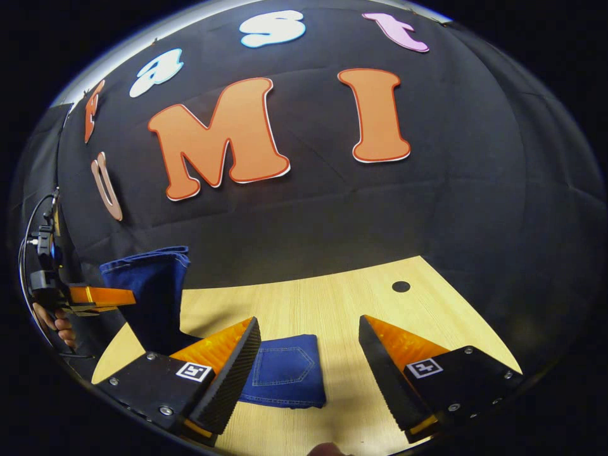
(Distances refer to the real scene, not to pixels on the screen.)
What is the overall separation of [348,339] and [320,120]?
0.573 meters

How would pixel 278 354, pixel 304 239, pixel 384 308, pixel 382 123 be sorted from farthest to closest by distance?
pixel 304 239 → pixel 384 308 → pixel 382 123 → pixel 278 354

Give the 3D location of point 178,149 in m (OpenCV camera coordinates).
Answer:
(-0.321, -0.231, 0.409)

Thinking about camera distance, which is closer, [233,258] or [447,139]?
[447,139]

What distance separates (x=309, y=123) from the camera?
0.404 metres

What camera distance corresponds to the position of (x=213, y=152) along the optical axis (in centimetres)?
42.4

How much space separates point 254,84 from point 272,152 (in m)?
0.206

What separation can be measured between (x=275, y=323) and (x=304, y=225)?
0.312 m

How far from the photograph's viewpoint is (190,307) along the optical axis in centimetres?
56.7

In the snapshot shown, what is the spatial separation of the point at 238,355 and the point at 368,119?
51.9 centimetres

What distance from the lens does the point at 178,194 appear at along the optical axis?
1.557ft

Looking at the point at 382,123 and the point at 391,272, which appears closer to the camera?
the point at 382,123

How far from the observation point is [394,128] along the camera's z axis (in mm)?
404

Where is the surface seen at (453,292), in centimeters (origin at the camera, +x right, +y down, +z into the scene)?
(43.7, 21.0, 44.3)

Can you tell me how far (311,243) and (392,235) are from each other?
250 mm

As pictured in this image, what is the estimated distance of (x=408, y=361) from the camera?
0.233 feet

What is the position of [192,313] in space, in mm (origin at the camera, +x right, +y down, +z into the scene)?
(-365, 316, 531)

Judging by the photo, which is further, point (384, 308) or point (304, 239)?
point (304, 239)

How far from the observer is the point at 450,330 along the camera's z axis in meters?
0.330

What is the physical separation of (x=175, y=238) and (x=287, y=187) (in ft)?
1.335

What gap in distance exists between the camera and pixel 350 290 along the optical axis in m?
0.565

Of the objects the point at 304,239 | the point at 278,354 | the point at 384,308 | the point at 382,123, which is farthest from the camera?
the point at 304,239

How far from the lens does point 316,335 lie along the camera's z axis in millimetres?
416
